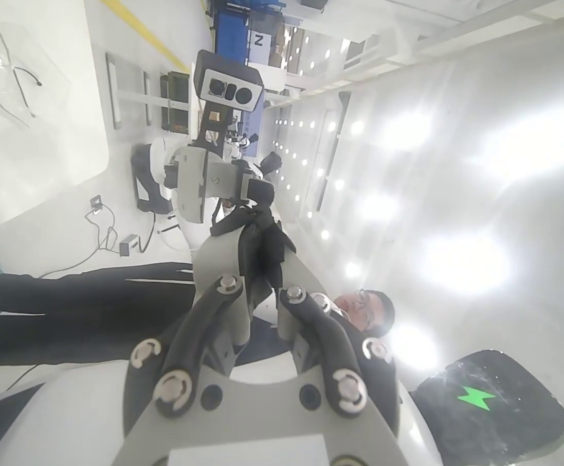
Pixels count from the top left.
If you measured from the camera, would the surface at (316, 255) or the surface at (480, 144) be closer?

surface at (480, 144)

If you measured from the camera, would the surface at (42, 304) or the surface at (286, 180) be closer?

surface at (42, 304)

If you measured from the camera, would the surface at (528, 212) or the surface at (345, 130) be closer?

surface at (528, 212)

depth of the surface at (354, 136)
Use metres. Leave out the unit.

5.78

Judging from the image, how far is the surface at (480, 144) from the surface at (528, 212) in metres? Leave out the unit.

1.22

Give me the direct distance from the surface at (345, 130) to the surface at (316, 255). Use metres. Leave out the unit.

3.36

